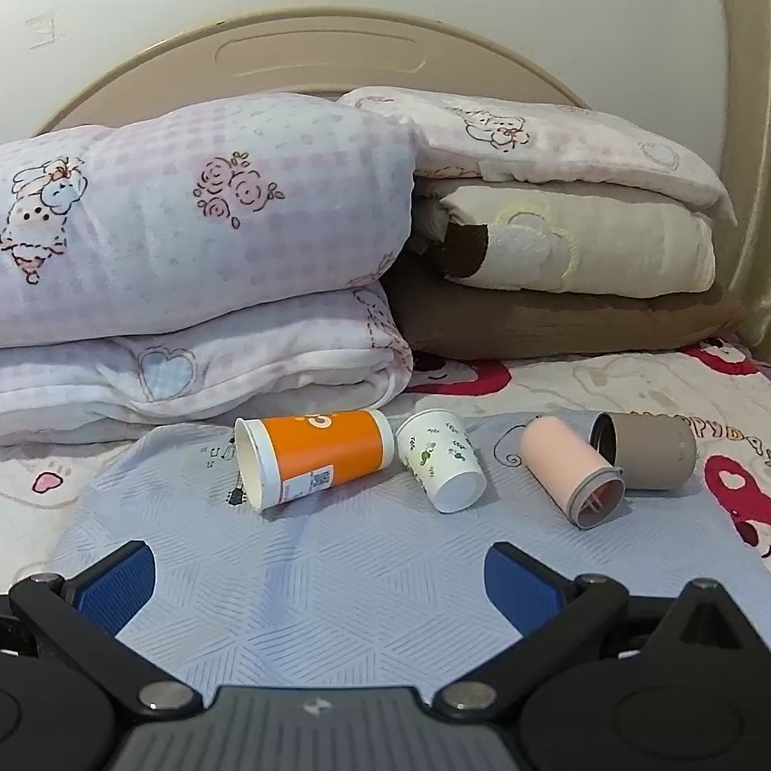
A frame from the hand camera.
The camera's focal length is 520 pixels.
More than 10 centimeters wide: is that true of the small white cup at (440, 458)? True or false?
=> false
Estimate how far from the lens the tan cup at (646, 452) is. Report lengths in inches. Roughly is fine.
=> 17 inches
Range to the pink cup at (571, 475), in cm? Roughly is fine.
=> 42 centimeters
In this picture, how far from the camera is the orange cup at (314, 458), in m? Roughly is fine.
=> 0.45 meters
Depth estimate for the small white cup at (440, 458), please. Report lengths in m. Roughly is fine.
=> 0.45 meters
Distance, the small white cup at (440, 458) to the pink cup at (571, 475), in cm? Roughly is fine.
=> 12 centimeters
